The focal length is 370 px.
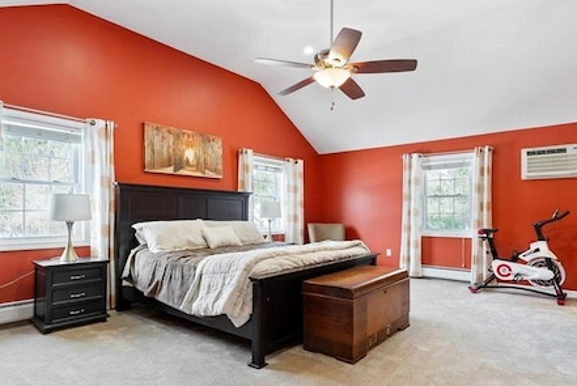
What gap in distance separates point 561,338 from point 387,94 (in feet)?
13.3

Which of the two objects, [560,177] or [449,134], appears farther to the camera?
[449,134]

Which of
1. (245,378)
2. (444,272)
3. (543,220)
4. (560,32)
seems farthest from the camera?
(444,272)

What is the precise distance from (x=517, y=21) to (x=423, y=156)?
2569mm

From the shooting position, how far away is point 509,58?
4884 millimetres

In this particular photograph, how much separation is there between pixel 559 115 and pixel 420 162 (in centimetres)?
202

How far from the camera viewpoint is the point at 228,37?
16.4 ft

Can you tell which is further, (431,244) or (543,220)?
(431,244)

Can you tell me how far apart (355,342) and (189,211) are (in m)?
3.14

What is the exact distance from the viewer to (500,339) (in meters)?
3.30

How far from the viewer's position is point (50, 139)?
13.8 ft

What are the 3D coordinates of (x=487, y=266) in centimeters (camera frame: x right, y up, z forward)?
(308, -115, 568)

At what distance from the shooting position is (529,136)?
5699 mm

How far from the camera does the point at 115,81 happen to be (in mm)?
4701

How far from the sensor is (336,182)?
783 cm

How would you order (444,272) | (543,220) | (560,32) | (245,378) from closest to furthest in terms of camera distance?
(245,378) < (560,32) < (543,220) < (444,272)

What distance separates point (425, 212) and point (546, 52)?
2972mm

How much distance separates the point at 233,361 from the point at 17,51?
375cm

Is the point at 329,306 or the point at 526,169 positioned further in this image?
the point at 526,169

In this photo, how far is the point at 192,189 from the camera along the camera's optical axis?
5.18 metres

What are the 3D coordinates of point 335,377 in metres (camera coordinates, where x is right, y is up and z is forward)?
(0.33, -1.30, 2.49)

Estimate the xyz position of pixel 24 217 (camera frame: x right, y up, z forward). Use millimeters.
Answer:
(-2851, -282, 3980)

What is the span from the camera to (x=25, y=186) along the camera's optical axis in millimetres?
4019
